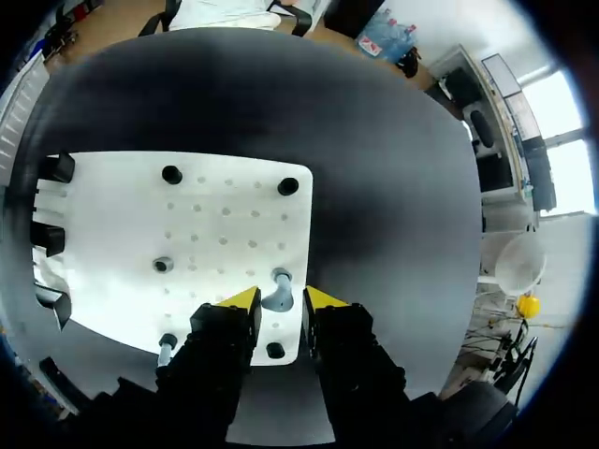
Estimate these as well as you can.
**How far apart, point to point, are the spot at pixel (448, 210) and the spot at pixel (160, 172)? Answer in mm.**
Around 324 mm.

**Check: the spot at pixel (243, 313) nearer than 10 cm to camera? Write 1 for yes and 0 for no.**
1

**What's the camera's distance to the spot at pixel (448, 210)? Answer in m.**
The camera is 0.206 m from the spot at pixel (448, 210).

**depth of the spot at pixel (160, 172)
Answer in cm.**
I'd say 11.8 cm.

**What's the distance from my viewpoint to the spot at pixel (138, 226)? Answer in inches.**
Looks like 4.4 in.

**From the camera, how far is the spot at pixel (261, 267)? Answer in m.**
It's 0.132 m away.

